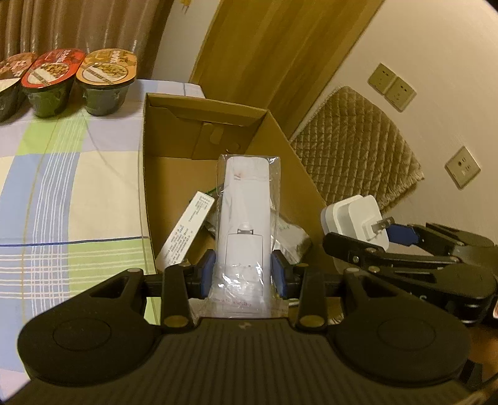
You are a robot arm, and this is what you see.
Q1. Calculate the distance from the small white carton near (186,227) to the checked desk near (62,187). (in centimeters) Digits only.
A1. 22.4

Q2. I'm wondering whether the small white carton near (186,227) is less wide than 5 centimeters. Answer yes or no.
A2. yes

